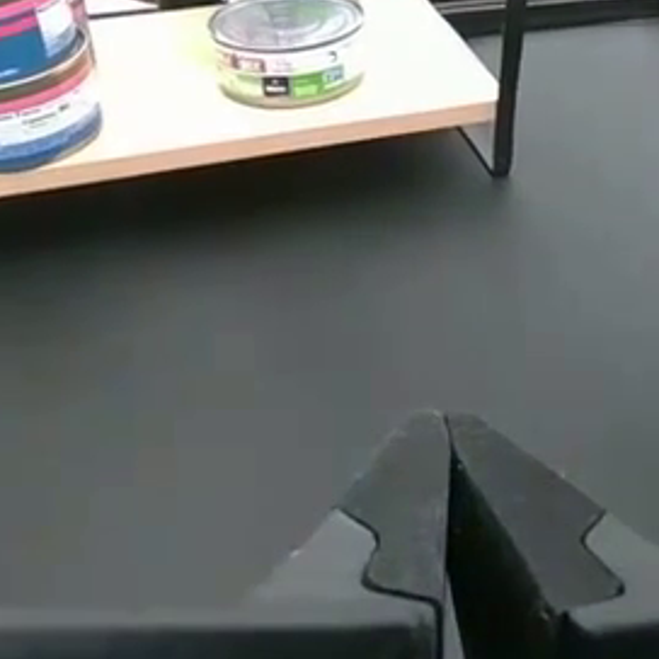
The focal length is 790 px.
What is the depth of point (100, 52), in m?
0.483
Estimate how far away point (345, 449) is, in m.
0.301
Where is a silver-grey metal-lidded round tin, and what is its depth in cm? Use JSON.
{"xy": [287, 32], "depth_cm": 39.8}
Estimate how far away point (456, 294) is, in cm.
36.8
